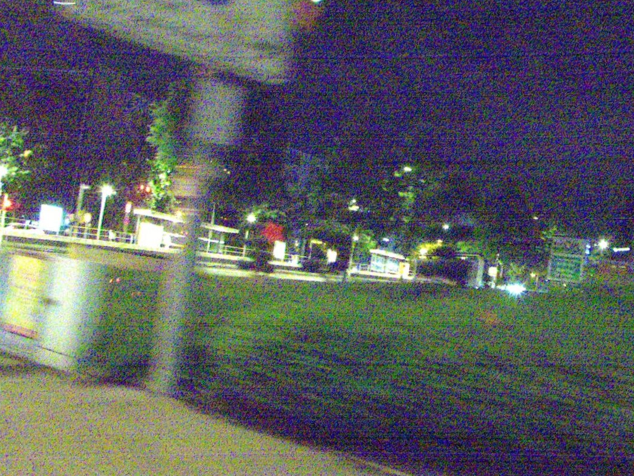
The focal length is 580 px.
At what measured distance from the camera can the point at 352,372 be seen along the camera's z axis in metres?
4.74

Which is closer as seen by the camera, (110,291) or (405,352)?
(405,352)

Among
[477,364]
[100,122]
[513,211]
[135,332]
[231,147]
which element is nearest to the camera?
[477,364]

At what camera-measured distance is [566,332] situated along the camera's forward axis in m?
4.48

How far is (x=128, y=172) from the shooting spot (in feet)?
213

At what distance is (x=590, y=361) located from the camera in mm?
4100

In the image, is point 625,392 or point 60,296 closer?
point 625,392

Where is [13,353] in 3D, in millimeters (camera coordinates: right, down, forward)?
(-3482, 1288, 6824)

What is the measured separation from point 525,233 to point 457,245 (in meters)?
53.9

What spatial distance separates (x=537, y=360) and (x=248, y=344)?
241 centimetres

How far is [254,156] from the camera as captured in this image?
30378 mm

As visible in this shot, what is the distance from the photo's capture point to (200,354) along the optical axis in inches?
273

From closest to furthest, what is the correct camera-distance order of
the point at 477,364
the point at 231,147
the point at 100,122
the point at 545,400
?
1. the point at 545,400
2. the point at 477,364
3. the point at 231,147
4. the point at 100,122

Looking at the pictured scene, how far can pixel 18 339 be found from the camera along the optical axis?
681 centimetres

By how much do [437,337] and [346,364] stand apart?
833 mm

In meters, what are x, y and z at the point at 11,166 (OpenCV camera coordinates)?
(-27.90, -6.15, 55.86)

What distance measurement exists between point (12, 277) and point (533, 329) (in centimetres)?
579

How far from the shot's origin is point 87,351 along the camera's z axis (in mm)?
6425

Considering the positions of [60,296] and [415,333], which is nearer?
[415,333]

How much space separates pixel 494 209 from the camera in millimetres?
65268

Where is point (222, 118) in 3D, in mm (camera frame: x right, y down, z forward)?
(-912, -1109, 5867)

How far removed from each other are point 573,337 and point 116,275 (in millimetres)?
10161

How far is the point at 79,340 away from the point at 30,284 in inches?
40.1
